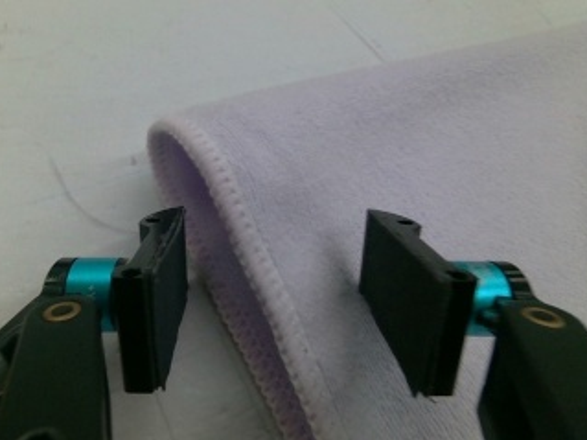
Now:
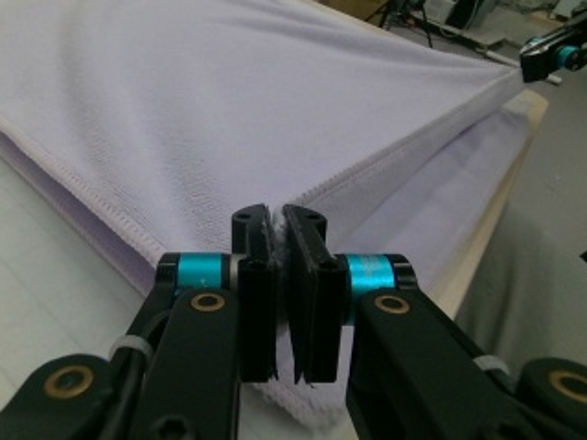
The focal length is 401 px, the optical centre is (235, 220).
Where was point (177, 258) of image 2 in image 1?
on the gripper
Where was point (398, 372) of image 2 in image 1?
on the gripper
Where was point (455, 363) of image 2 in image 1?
on the gripper
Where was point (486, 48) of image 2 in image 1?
out of view
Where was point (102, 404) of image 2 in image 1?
on the gripper
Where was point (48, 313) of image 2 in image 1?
out of view
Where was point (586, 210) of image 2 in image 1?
out of view
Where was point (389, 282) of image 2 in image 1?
on the gripper
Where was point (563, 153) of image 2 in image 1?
out of view
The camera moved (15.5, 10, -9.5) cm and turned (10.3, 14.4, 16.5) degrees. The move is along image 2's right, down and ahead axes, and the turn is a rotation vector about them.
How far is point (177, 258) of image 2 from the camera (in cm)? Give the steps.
Same point in image 1: it moves with the camera, so can't triangulate
Depth by eye ≈ 8.6 cm
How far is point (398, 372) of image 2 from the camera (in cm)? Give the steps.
Same point in image 1: it moves with the camera, so can't triangulate
Depth by eye ≈ 5.6 cm
